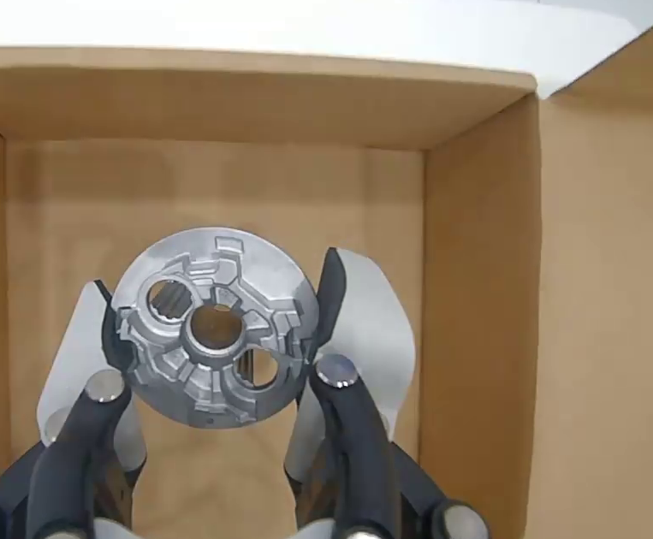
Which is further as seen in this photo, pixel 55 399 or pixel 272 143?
pixel 272 143

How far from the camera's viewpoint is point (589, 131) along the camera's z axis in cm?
17.3

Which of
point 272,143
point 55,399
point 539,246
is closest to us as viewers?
point 55,399

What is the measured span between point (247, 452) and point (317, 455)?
0.464 feet

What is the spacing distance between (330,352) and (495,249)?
11.8cm

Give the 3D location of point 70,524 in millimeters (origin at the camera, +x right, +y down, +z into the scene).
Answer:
(-38, 39, 56)

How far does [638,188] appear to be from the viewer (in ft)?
0.589

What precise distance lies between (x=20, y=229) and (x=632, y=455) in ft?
0.894

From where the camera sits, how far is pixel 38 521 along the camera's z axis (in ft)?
0.182

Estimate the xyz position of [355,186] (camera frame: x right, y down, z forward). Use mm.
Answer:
(14, -40, 218)

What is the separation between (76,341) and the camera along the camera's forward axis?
89 millimetres

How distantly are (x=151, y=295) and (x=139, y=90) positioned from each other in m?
0.081

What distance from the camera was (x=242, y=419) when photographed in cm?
11.1

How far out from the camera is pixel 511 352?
7.03 inches

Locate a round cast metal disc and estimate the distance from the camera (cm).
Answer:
[210, 348], 10.9 cm

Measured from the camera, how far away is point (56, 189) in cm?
17.5

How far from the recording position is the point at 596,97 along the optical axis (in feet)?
0.570

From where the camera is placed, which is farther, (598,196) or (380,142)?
(380,142)
